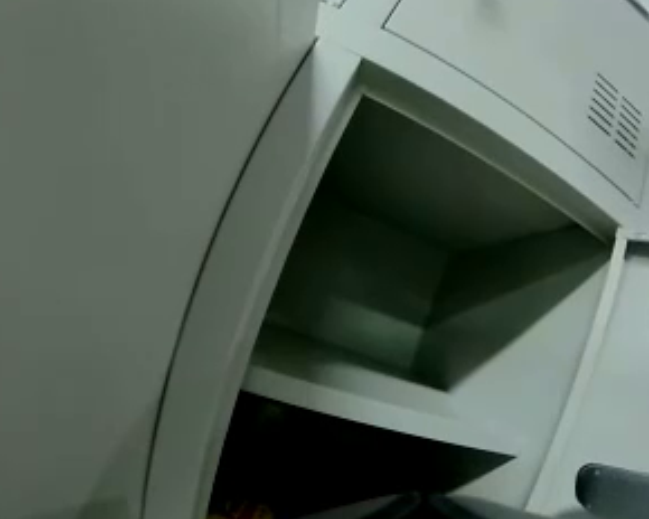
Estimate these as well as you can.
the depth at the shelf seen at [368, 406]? ~0.239 meters
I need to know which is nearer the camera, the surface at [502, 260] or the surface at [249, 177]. the surface at [249, 177]
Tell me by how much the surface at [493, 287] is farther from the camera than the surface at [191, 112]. ~0.283 meters
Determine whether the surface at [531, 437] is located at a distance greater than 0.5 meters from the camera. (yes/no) no
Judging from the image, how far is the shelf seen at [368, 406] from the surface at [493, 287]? ~0.282 meters
